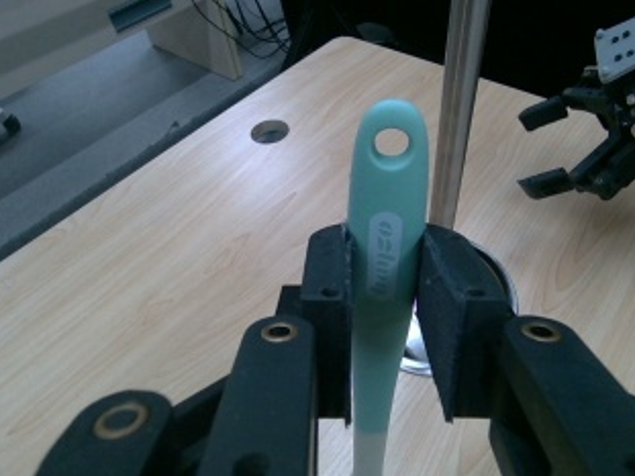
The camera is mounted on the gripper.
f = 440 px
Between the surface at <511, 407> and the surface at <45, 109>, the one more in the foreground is the surface at <511, 407>.
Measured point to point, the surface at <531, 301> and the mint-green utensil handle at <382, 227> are 32.7 centimetres apart.
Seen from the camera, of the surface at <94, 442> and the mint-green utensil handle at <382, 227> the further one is the mint-green utensil handle at <382, 227>.
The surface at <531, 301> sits 37.3 centimetres from the camera.
